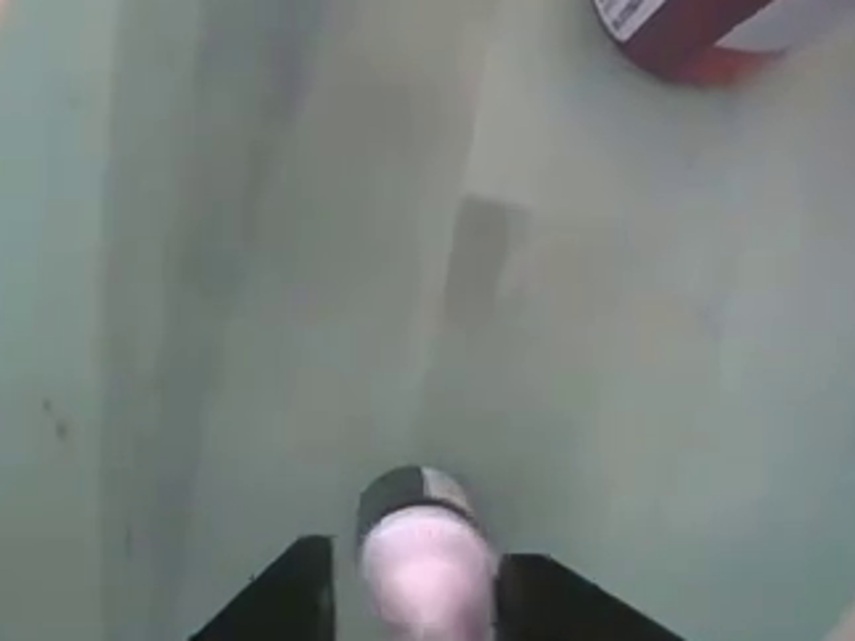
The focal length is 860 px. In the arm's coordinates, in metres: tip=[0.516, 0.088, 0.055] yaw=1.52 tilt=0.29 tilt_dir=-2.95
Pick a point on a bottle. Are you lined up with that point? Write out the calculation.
Bottle: at (422, 560)
Where the gripper would land: (425, 579)
Error right in the image ≈ 0.000 m
Error up in the image ≈ 0.004 m
Image right, in the arm's axes = (cos(yaw), sin(yaw)) = (cos(1.52), sin(1.52)) = (0.051, 0.999)
Image up, in the arm's axes = (-sin(yaw), cos(yaw)) = (-0.999, 0.051)
Move = error right * image right + error up * image up = 0.000 * (0.051, 0.999) + 0.004 * (-0.999, 0.051) = (-0.004, 0.000) m
Goal = tip + move = (0.516, 0.088) + (-0.004, 0.000) = (0.512, 0.088) m
Length of the move = sqrt((-0.004)^2 + 0.000^2) = 0.004 m
Lined up (within 0.02 m)? 0.004 < 0.02, so yes
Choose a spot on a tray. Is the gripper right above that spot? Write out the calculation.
Tray: at (287, 263)
Where the gripper would land: (425, 579)
Error right in the image ≈ -0.021 m
Error up in the image ≈ 0.043 m
Image right, in the arm's axes = (cos(yaw), sin(yaw)) = (cos(1.52), sin(1.52)) = (0.051, 0.999)
Image up, in the arm's axes = (-sin(yaw), cos(yaw)) = (-0.999, 0.051)
Move = error right * image right + error up * image up = -0.021 * (0.051, 0.999) + 0.043 * (-0.999, 0.051) = (-0.044, -0.019) m
Goal = tip + move = (0.516, 0.088) + (-0.044, -0.019) = (0.472, 0.069) m
Length of the move = sqrt((-0.044)^2 + (-0.019)^2) = 0.048 m
Lined up (within 0.02 m)? 0.048 >= 0.02, so no
